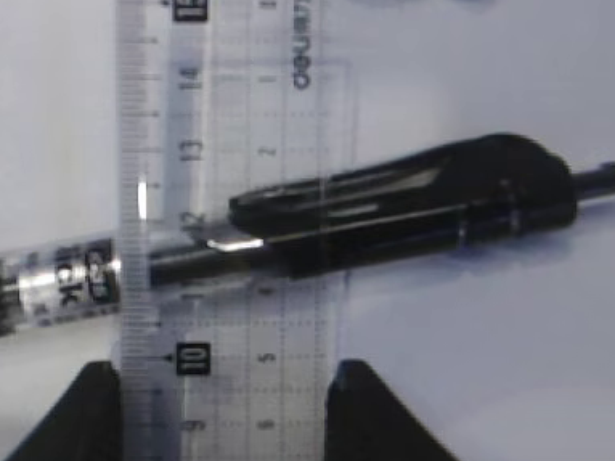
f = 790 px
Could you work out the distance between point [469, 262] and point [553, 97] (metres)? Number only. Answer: 0.029
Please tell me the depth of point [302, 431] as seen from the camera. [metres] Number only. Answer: 0.127
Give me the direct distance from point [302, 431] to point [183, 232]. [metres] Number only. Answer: 0.037
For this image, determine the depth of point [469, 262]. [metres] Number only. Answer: 0.129
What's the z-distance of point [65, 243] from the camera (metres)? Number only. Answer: 0.122
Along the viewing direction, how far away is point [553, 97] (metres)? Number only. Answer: 0.130
